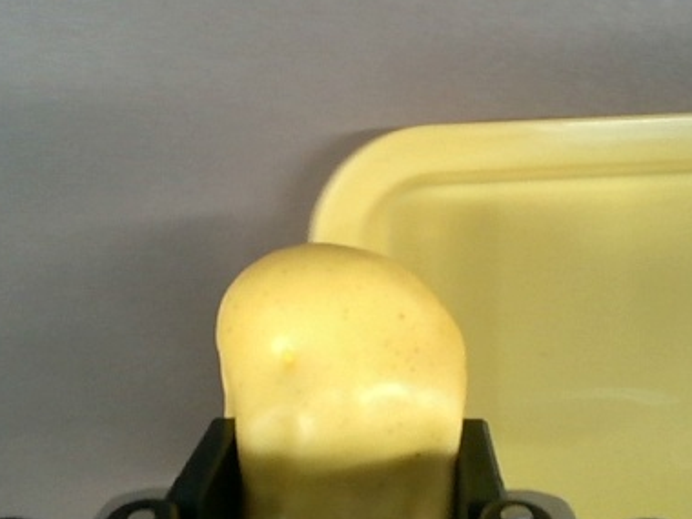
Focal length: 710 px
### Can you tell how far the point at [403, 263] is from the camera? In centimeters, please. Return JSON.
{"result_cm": 24.1}

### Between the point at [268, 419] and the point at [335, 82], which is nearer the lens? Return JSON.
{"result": "point at [268, 419]"}

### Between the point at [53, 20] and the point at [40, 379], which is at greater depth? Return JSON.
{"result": "point at [40, 379]"}

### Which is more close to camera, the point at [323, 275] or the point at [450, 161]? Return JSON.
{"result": "point at [323, 275]"}

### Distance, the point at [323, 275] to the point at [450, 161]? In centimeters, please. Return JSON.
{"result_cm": 8.7}

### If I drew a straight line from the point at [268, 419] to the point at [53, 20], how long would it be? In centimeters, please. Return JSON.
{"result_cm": 15.2}

